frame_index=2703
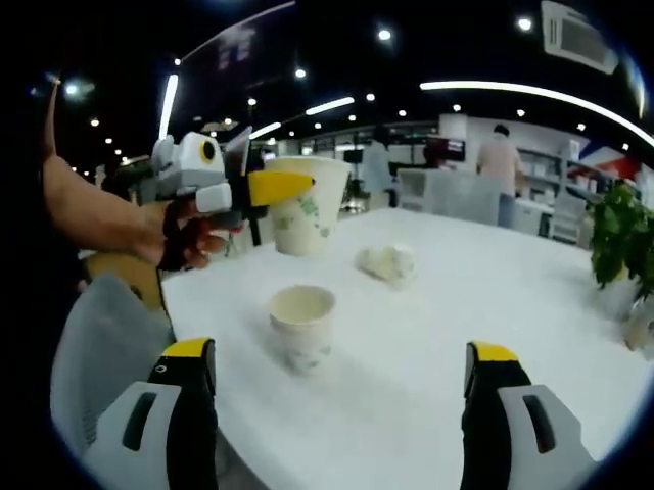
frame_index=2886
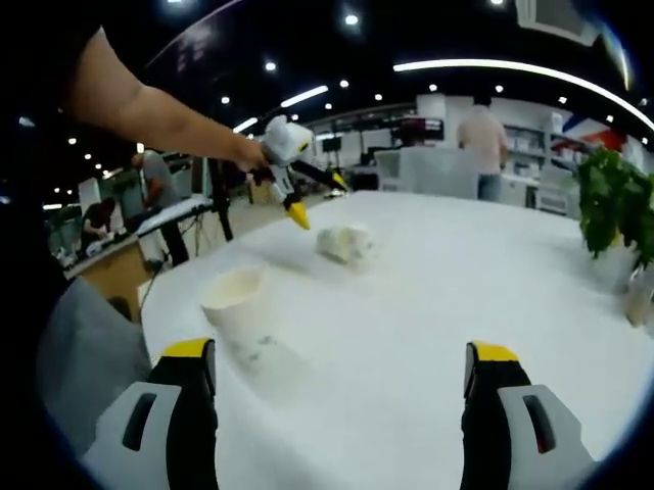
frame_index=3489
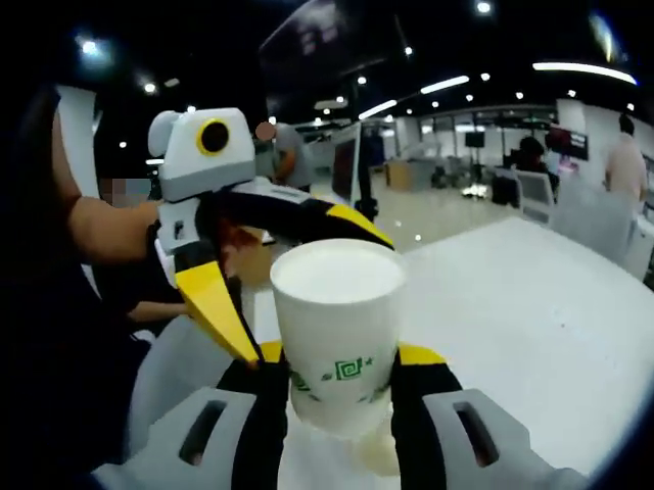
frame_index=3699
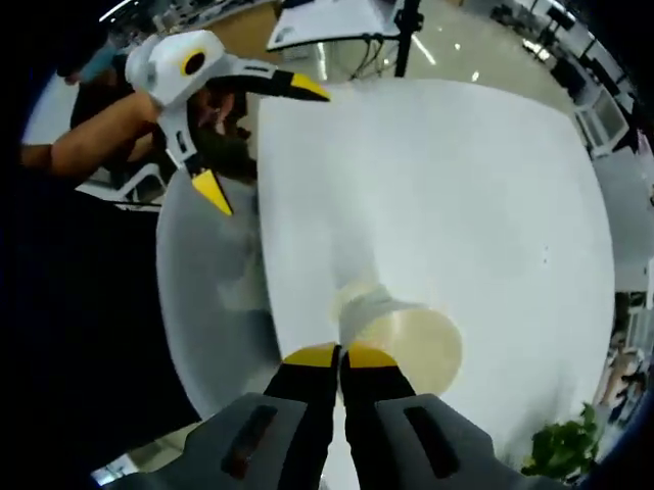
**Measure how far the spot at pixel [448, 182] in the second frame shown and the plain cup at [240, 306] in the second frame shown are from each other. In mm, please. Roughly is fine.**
1096 mm.

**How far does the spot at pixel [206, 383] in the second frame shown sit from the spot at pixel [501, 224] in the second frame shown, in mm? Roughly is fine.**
798 mm.

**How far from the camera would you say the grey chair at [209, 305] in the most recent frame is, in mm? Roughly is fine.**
297 mm.

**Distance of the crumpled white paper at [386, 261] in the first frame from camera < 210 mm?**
No.

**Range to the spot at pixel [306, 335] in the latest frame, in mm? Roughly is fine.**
343 mm.

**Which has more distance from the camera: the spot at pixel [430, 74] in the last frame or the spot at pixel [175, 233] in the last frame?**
The spot at pixel [430, 74] in the last frame.

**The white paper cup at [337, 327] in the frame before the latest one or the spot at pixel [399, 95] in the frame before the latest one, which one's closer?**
The white paper cup at [337, 327] in the frame before the latest one.

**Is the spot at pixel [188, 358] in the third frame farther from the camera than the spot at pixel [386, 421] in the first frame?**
Yes.

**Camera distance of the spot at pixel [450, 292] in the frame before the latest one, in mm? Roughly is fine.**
455 mm.

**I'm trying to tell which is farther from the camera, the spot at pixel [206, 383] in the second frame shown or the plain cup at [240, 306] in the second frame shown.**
The plain cup at [240, 306] in the second frame shown.

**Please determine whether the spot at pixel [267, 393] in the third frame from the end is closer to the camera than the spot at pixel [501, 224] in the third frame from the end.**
Yes.

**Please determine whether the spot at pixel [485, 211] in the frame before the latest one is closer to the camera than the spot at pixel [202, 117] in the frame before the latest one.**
No.

